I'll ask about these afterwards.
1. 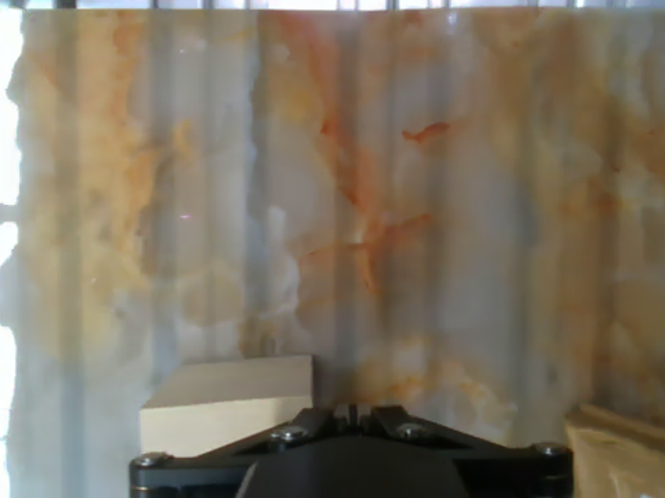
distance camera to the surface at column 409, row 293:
28 cm.
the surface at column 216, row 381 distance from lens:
24 cm.
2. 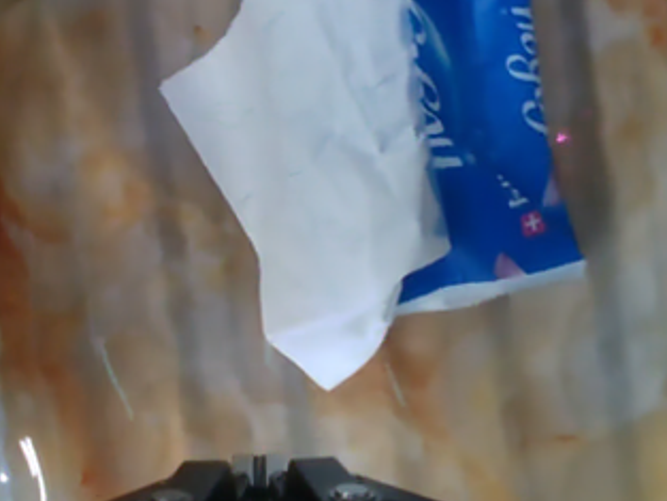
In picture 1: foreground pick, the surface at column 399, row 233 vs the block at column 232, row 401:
The block at column 232, row 401.
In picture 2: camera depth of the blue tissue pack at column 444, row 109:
32 cm.
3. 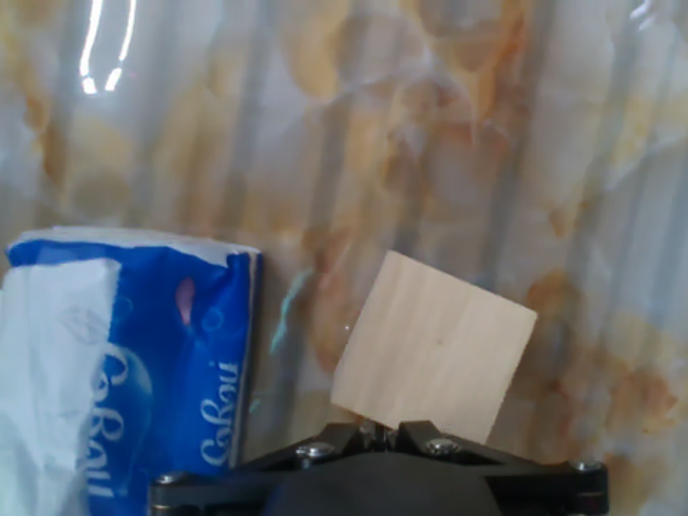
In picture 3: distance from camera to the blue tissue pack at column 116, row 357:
25 cm.
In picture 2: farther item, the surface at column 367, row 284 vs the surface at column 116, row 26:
The surface at column 116, row 26.
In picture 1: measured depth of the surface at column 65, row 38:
27 cm.
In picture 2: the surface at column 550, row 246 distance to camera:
32 cm.
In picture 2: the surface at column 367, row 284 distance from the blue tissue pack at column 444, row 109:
6 cm.
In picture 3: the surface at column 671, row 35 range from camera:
28 cm.
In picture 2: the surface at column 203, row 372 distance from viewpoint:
37 cm.
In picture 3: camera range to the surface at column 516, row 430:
30 cm.
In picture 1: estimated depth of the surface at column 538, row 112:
27 cm.
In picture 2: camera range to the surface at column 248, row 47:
34 cm.
